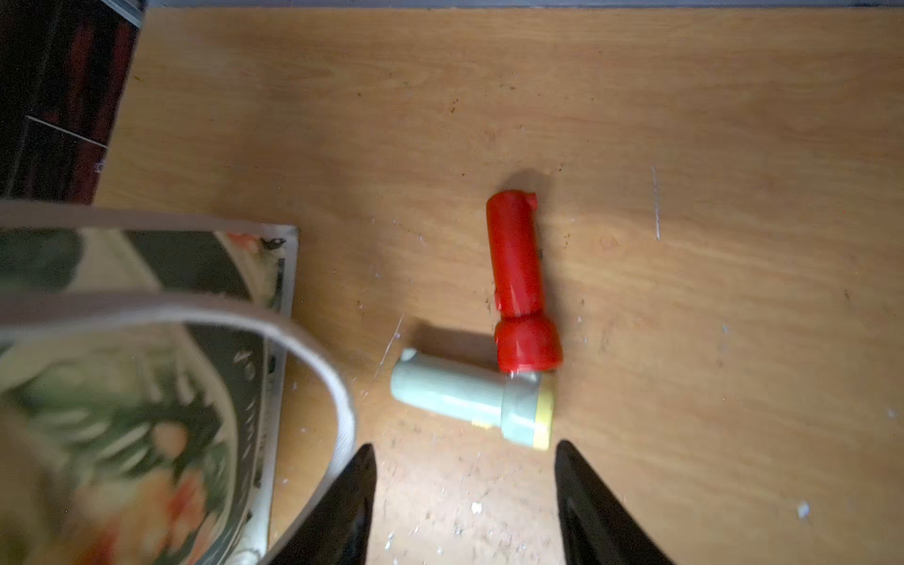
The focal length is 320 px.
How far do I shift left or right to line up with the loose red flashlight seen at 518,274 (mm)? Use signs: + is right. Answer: +44
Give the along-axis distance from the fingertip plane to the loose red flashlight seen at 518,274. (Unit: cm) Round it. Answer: 14
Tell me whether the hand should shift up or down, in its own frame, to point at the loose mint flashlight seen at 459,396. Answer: down
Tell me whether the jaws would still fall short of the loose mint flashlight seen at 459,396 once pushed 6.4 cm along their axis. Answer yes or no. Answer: yes
